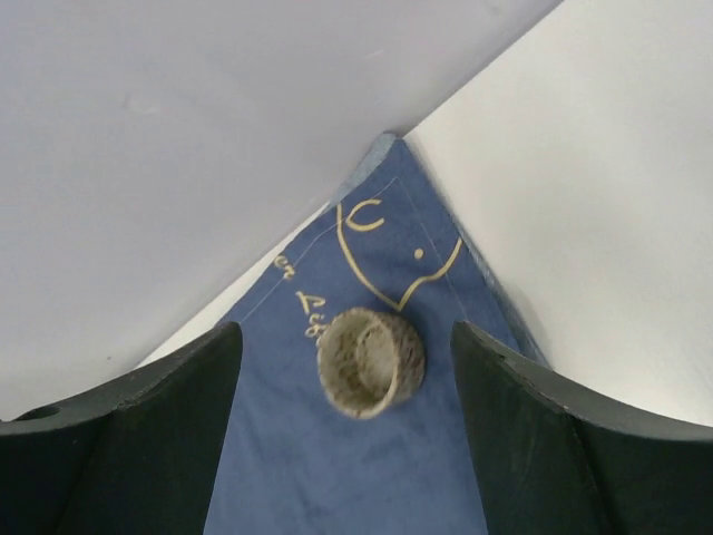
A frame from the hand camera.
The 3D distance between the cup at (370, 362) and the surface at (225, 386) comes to eight inches.
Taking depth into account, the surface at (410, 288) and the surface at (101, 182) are nine inches apart.
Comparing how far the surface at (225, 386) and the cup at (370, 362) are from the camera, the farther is the cup at (370, 362).
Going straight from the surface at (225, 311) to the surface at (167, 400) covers fifteen inches.
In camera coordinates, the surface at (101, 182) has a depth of eleven inches.
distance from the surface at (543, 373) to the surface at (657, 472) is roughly two inches
